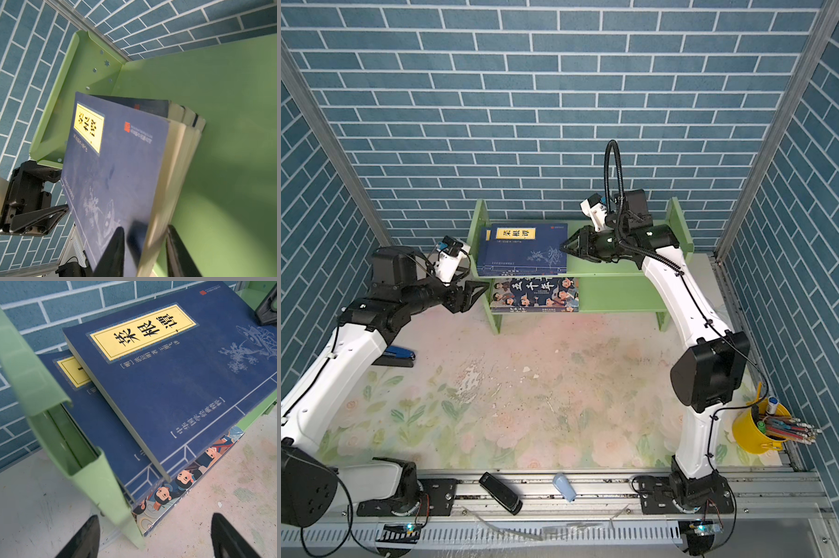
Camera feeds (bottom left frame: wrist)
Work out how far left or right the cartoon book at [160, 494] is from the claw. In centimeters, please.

1.0 centimeters right or so.

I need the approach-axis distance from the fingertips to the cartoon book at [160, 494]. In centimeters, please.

11.0 centimeters along the approach axis.

